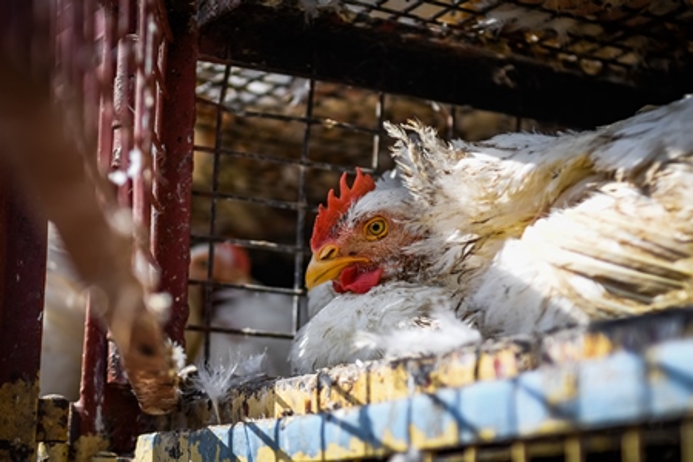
<question>Determine whether the surface at column 518, row 42 or the surface at column 430, row 148 is closer to the camera.
[A] the surface at column 430, row 148
[B] the surface at column 518, row 42</question>
<answer>[A] the surface at column 430, row 148</answer>
<question>Which is the more distant of the surface at column 179, row 308 and the surface at column 629, row 194?
[A] the surface at column 179, row 308
[B] the surface at column 629, row 194</question>
<answer>[A] the surface at column 179, row 308</answer>
<question>Is the camera more than 160 centimetres away from the white feather at column 227, row 376?
[A] No
[B] Yes</question>
<answer>[A] No</answer>
<question>How much distance lies between the white feather at column 227, row 376 and the surface at column 179, row 308, point to point?
[A] 10.3 centimetres
[B] 7.0 centimetres</question>
<answer>[B] 7.0 centimetres</answer>
<question>Judging from the image, how far is the surface at column 430, row 148 from the surface at column 518, row 42?
[A] 43.6 centimetres
[B] 21.9 centimetres
[C] 173.3 centimetres
[D] 86.9 centimetres</question>
<answer>[B] 21.9 centimetres</answer>
